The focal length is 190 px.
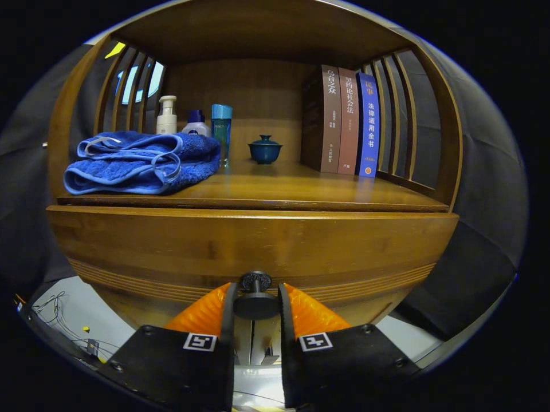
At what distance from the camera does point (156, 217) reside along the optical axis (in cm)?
12.0

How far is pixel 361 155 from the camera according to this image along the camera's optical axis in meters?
0.324

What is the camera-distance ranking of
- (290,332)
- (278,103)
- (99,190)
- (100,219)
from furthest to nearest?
(278,103) > (99,190) > (100,219) > (290,332)

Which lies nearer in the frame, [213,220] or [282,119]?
[213,220]

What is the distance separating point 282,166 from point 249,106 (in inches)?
8.80

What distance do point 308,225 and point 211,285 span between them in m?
0.104

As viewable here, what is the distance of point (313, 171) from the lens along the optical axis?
336 millimetres

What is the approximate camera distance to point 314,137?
362mm

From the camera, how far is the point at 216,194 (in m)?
0.155

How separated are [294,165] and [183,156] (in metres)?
0.283

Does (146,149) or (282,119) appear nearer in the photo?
(146,149)

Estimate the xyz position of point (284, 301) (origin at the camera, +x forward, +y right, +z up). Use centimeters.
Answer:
(10.9, 0.8, -7.2)

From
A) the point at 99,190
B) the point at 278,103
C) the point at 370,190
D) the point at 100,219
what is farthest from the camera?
the point at 278,103

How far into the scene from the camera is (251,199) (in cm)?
14.8

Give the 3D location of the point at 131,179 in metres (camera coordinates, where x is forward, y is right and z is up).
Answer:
(0.138, -0.134, 0.031)

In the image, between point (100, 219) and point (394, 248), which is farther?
point (394, 248)

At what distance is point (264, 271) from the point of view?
0.146 m

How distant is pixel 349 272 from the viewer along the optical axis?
159 millimetres

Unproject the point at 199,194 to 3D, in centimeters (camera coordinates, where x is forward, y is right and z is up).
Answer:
(15.3, -6.5, 1.2)

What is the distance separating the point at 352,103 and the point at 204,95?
365mm

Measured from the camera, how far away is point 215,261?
0.454 ft

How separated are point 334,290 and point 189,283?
140mm

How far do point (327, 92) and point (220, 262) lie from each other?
35.6 centimetres
